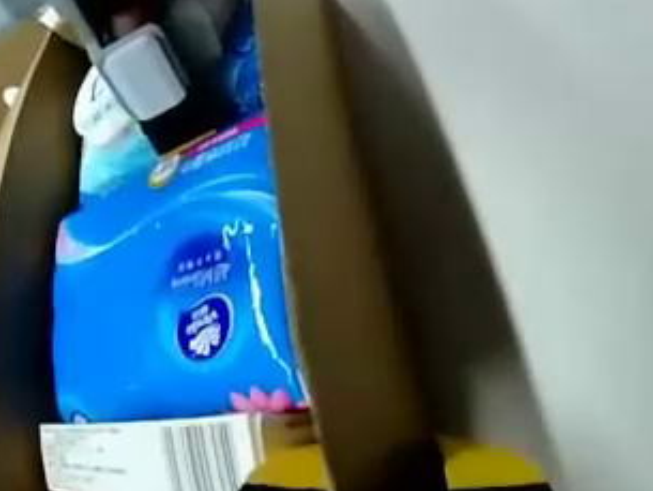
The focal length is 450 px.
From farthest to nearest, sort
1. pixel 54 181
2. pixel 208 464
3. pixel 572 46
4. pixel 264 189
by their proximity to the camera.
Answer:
pixel 54 181
pixel 572 46
pixel 264 189
pixel 208 464

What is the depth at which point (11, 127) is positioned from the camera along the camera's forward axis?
0.190 m

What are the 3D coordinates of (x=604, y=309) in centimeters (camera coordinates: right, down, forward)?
(9.7, 2.3, 13.5)

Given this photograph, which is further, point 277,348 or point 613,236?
point 613,236

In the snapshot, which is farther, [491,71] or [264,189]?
[491,71]

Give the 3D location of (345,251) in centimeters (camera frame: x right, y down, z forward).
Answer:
(0.5, 0.2, 12.7)

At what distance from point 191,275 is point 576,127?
0.154 m

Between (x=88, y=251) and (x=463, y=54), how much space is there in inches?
7.31

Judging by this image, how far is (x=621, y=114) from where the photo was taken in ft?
0.486

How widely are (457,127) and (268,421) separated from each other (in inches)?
5.50

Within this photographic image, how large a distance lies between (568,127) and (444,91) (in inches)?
2.31

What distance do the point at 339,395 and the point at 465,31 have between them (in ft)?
0.590

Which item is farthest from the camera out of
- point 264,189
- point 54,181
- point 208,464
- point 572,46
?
point 54,181

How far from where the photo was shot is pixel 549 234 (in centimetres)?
15.2

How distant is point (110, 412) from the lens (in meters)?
0.137

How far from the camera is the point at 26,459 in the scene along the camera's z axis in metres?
0.145

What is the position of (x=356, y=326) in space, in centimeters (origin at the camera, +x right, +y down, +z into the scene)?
(0.8, 2.1, 11.6)

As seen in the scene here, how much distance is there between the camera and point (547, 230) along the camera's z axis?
0.153m

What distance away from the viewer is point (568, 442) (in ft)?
0.424

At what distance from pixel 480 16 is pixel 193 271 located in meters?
0.175

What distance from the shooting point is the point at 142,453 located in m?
0.120

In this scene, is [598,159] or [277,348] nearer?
[277,348]

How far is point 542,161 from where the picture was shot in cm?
16.0
